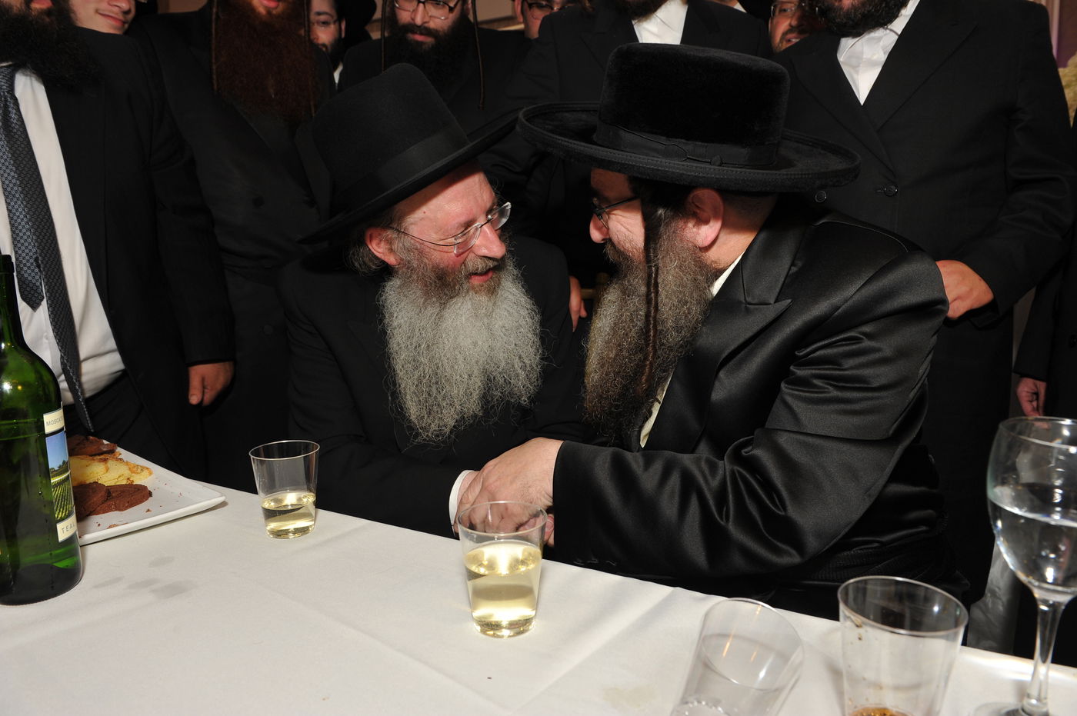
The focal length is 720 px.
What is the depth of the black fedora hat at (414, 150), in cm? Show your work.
Edges: (303, 240), (515, 113)
True size ≈ 31.5 cm
Size in the image = √((515 − 303)² + (240 − 113)²) = 247 px
Depth = focal length × true size / size in the image = 720 × 31.5 / 247 = 91.8 cm
